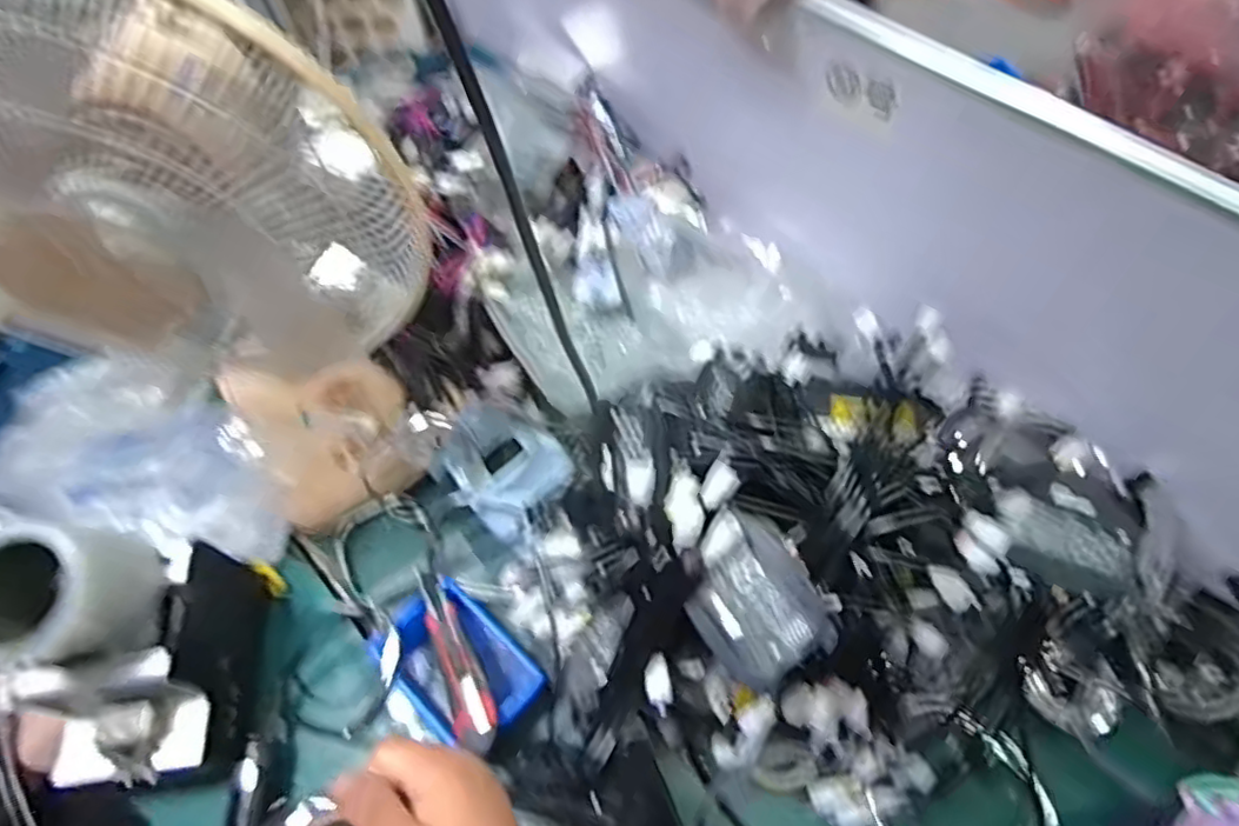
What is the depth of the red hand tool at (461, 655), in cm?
67.6
